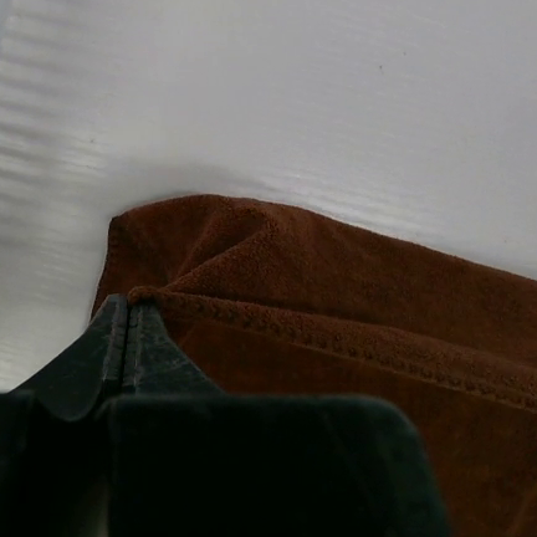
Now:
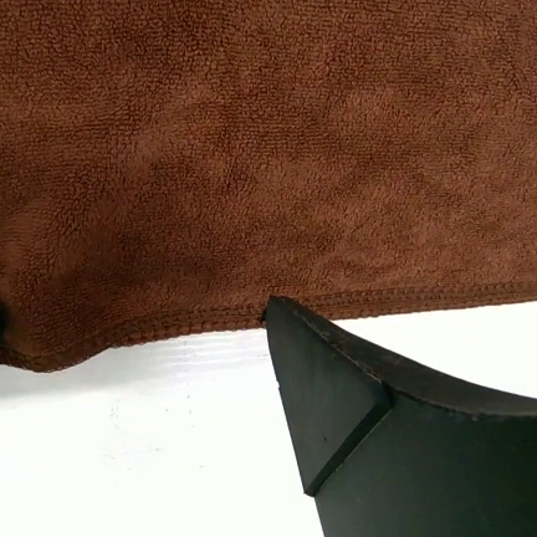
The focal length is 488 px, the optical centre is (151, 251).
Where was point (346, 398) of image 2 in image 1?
on the gripper
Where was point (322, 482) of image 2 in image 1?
on the gripper
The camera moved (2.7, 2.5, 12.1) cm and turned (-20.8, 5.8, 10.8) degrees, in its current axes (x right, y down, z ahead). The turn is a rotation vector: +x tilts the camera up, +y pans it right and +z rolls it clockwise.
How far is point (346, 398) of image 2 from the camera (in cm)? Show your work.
In image 1: it moves with the camera, so can't triangulate
Estimated depth ~ 9.2 cm
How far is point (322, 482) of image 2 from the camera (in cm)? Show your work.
In image 1: it moves with the camera, so can't triangulate
Estimated depth ~ 10.5 cm
